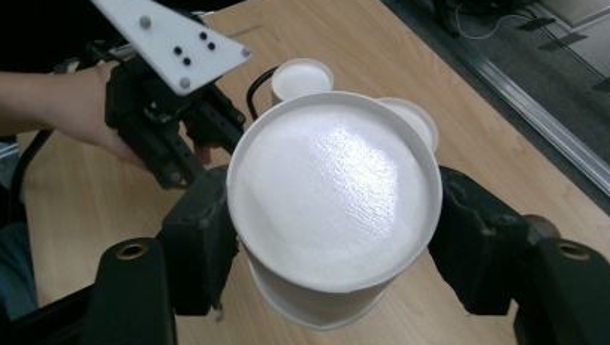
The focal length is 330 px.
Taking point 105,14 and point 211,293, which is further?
point 105,14

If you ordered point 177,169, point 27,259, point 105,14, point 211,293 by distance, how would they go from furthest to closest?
point 27,259 → point 177,169 → point 105,14 → point 211,293

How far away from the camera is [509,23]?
1.397 m

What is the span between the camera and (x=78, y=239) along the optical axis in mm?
378

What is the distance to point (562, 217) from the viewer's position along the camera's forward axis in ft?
1.217

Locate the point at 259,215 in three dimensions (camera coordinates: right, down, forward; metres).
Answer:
(-0.011, 0.011, 0.082)

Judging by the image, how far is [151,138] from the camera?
0.216 m

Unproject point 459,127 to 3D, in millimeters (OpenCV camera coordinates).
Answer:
(206, -60, 431)

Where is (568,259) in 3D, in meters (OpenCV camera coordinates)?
(0.050, 0.016, 0.061)

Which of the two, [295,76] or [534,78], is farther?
[534,78]

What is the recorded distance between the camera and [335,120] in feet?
0.309

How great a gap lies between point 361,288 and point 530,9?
1839 mm

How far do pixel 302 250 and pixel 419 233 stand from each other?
1.13 inches

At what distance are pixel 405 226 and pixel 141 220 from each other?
378 millimetres

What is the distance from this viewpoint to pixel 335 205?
8.3cm

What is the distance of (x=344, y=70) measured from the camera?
1.589ft

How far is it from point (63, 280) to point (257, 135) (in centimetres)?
39.0

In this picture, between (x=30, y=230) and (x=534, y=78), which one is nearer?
(x=30, y=230)

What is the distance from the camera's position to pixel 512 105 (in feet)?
3.912

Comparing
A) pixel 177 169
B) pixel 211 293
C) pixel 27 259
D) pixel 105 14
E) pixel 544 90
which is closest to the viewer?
pixel 211 293

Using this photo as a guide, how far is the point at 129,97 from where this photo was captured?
0.206m

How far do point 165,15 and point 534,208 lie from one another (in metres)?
0.418

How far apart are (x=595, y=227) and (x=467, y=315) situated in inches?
7.34
